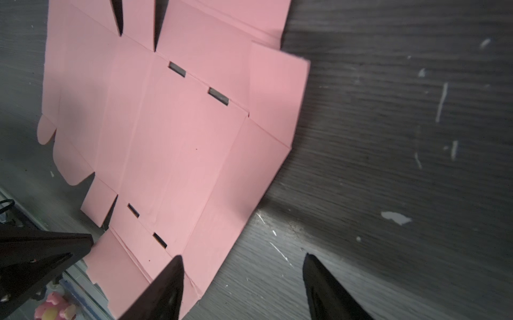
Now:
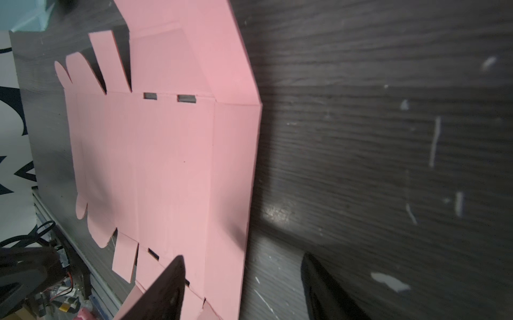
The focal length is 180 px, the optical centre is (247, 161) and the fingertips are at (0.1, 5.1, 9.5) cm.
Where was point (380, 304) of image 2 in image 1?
[386, 237]
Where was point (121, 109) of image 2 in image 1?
[135, 62]
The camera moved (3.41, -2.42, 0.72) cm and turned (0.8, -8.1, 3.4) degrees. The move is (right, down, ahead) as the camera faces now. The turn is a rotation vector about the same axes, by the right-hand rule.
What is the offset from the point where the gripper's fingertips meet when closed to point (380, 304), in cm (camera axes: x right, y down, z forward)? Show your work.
Same point in image 1: (386, 237)
Lens distortion: small
With the camera's turn undone = (386, 237) rotated by (-0.8, 8.1, -3.4) degrees = (438, 240)
Shift in y = 240 - 304 = -64 px
Pixels from centre = 240 - 161 = 79 px
Depth = (focal length * move down - pixels from centre * move ahead) / shift = (180 * (-2.42) - 79 * 0.72) / (-64) = (-435.6 - 56.88) / (-64) = -492.48 / (-64) = 7.7 cm
Right of the camera: about 5.7 cm
Down from the camera: about 5.7 cm
Offset = (right, down, depth) - fingertips = (5.7, 5.7, 7.7) - (0.1, 5.1, 9.5) = (5.6, 0.6, -1.8) cm
Would the fingertips close on that exact spot? no
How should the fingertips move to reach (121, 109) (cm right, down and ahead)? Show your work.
Same point in image 1: (135, 62)
Lens distortion: small
With the camera's turn undone = (135, 62) rotated by (-0.8, 8.1, -3.4) degrees = (163, 78)
Shift in x = 163 - 121 = 42 px
Pixels from centre = 163 - 247 = -84 px
Depth = (focal length * move right - pixels from centre * move ahead) / shift = (180 * 3.41 - (-84) * 0.72) / 42 = (613.8 - (-60.48)) / 42 = 674.28 / 42 = 16.1 cm
Right of the camera: about -11.3 cm
Down from the camera: about -4.3 cm
Offset = (right, down, depth) - fingertips = (-11.3, -4.3, 16.1) - (0.1, 5.1, 9.5) = (-11.4, -9.4, 6.6) cm
Would the fingertips close on that exact spot? no
